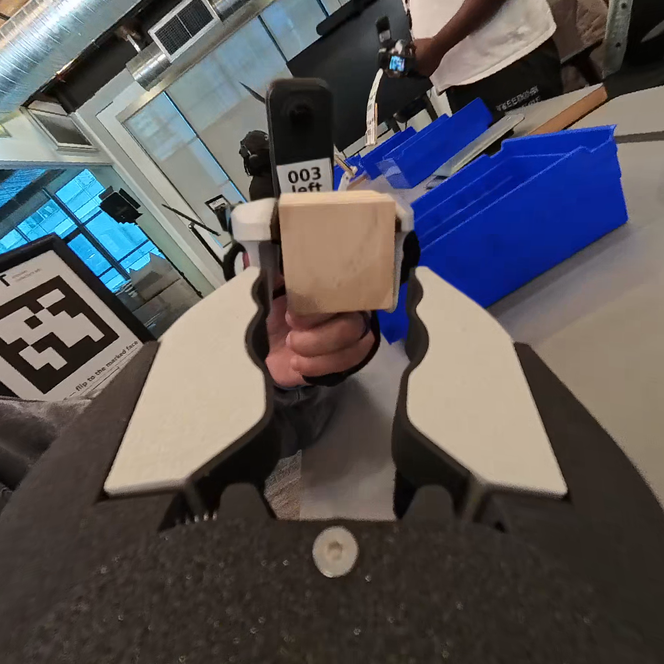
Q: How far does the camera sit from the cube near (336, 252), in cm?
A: From the viewpoint of this photo, the cube near (336, 252) is 12.3 centimeters away.
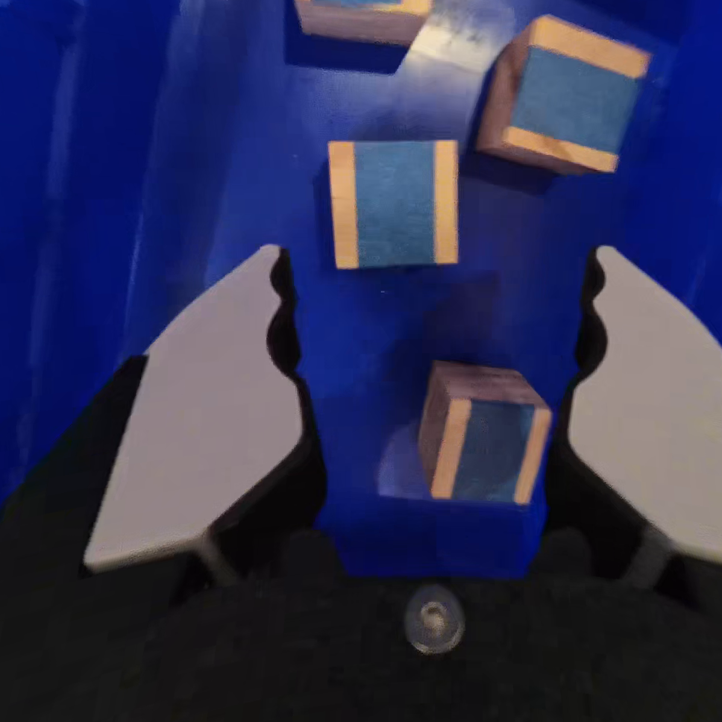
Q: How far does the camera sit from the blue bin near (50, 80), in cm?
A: From the viewpoint of this photo, the blue bin near (50, 80) is 11.8 centimeters away.
